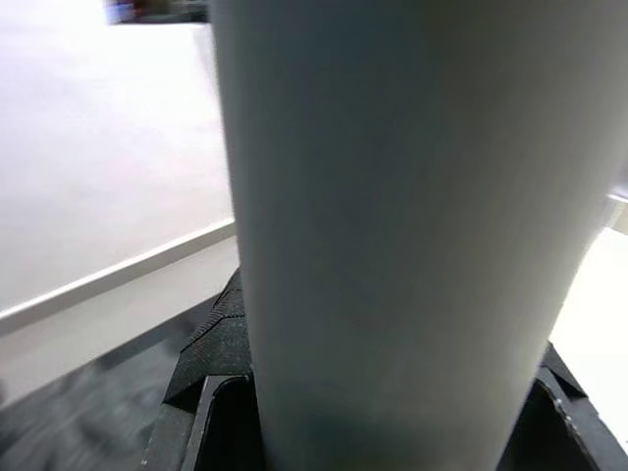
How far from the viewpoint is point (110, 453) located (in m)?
0.228

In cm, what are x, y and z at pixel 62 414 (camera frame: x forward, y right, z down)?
(24.9, -15.9, 11.7)

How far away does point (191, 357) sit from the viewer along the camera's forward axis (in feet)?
0.213

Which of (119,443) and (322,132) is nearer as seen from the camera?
(322,132)

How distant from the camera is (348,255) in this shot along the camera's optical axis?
0.146 feet

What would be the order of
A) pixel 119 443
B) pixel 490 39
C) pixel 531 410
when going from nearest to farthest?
pixel 490 39 < pixel 531 410 < pixel 119 443

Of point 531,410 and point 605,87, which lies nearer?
point 605,87

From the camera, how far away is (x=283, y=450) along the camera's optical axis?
6.1 centimetres

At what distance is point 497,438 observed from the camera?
62mm

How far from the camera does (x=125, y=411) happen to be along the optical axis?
0.252m

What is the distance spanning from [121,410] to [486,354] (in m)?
0.267

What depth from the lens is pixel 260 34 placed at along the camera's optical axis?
36 mm

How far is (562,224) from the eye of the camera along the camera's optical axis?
0.044 metres

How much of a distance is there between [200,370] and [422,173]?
1.81 inches

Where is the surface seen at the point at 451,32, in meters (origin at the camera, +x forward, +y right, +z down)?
(0.034, 0.012, -0.017)

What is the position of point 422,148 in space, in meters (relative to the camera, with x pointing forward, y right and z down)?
(0.038, 0.010, -0.008)

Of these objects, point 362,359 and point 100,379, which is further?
point 100,379

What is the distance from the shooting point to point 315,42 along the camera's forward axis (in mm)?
35

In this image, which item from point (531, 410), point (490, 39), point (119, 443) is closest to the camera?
point (490, 39)

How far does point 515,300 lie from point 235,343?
43 millimetres

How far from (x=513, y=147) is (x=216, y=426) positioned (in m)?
0.053

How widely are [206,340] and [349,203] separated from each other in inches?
1.59
